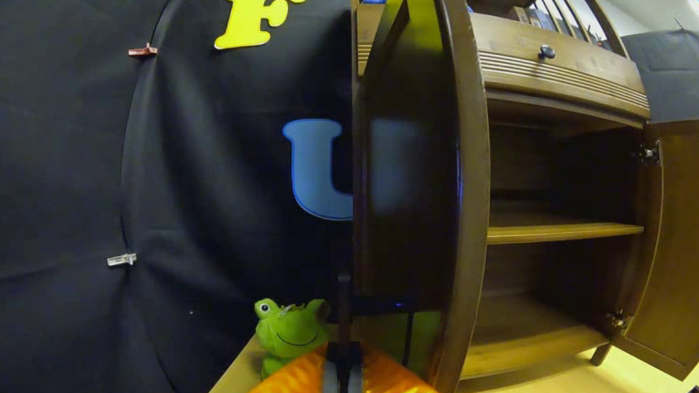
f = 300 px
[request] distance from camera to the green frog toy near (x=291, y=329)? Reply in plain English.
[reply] The depth is 18.1 inches.
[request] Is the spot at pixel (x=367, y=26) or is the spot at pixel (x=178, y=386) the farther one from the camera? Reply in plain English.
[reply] Probably the spot at pixel (x=178, y=386).
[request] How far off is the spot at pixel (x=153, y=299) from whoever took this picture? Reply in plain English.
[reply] I'd say 27.4 inches.
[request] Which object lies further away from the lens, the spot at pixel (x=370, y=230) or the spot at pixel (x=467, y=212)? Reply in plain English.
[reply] The spot at pixel (x=370, y=230) is more distant.
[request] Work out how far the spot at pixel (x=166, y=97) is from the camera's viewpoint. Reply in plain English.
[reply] Maybe 28.4 inches.
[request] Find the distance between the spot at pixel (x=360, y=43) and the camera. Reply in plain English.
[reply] Somewhere near 13.9 inches.
